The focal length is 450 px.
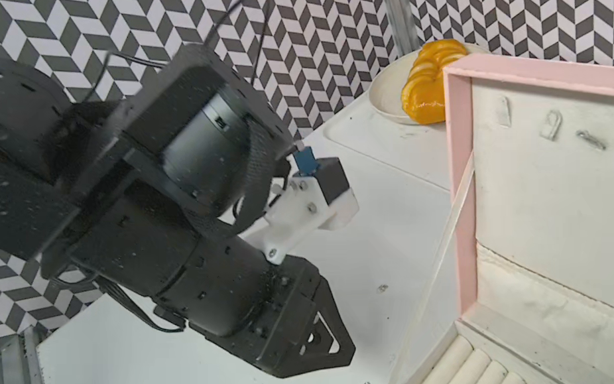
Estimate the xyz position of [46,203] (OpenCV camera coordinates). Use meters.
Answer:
(-0.109, 0.005, 0.199)

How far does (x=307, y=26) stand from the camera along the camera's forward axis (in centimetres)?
72.5

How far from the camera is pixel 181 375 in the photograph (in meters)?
0.478

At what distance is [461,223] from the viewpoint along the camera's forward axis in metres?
0.277

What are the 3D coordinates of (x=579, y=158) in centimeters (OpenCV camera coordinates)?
(13.3, -1.5, 20.4)

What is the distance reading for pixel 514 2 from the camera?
1.903 ft

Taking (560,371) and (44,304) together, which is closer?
(560,371)

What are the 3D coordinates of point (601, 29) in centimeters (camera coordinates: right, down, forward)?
(35.5, -18.3, 50.0)

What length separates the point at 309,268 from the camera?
28.5 centimetres

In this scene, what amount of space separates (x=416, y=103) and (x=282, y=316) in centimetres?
39.2

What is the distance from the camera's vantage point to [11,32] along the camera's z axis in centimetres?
53.7

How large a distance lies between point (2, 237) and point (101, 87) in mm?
448

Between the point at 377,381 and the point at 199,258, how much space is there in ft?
0.716

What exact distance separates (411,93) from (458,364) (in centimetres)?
37.3

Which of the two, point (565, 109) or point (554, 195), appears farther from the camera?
point (554, 195)

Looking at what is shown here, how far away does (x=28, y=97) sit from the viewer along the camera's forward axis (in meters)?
0.208

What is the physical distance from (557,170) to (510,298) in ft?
0.327

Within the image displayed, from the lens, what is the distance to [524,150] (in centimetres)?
22.6

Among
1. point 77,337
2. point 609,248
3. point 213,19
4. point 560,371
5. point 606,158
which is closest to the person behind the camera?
point 606,158

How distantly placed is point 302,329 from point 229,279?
57 millimetres

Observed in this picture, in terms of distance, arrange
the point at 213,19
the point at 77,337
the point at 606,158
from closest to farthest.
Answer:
the point at 606,158
the point at 77,337
the point at 213,19

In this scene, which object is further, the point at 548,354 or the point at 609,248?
the point at 548,354

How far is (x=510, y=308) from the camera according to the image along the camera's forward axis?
11.30 inches
